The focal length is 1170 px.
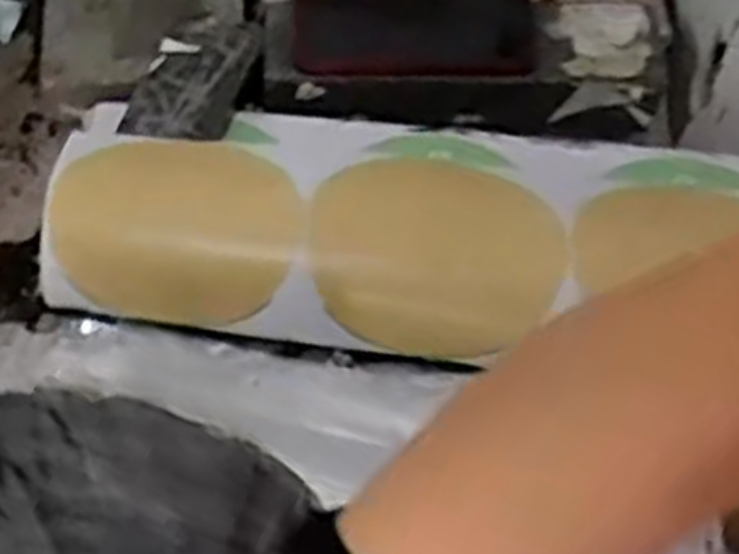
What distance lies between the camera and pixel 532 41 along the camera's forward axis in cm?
85.5

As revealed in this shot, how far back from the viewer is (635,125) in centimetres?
86.7

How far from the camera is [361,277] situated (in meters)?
0.747

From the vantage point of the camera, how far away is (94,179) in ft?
2.324

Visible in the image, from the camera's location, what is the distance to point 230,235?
2.404 ft

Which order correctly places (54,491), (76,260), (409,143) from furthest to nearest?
(409,143) > (76,260) > (54,491)

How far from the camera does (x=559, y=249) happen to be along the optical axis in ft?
2.403

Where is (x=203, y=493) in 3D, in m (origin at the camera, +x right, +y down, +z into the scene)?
(-0.071, 0.092, 0.496)

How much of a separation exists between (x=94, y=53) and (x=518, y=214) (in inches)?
12.76

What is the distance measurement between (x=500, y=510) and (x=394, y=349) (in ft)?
1.359

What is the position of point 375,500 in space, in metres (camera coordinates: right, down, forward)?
(0.001, 0.069, 0.367)

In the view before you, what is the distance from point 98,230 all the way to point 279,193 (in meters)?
0.116

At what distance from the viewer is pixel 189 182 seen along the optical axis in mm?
719

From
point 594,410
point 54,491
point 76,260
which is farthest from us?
point 76,260

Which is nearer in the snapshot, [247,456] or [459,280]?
[247,456]

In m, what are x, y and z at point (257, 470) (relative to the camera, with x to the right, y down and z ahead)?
(-0.050, 0.084, 0.512)

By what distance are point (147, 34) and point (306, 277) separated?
232 millimetres

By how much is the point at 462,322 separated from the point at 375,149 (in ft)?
0.461

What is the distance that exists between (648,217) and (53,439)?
423 mm

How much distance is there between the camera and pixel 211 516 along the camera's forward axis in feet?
1.614

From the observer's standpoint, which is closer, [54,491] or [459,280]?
[54,491]

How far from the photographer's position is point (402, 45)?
0.876 meters
